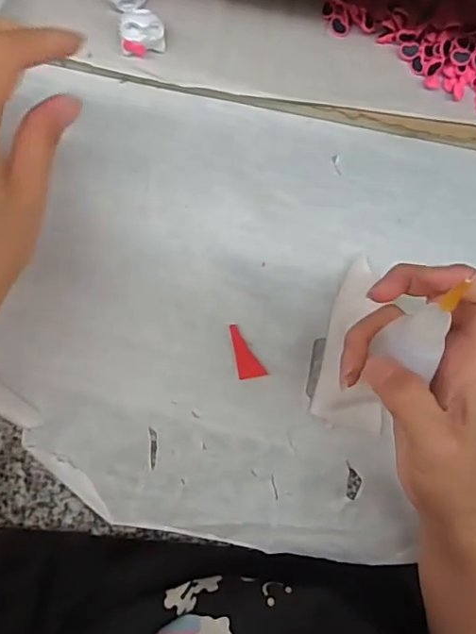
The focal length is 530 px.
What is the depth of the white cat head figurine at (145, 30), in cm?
31.0
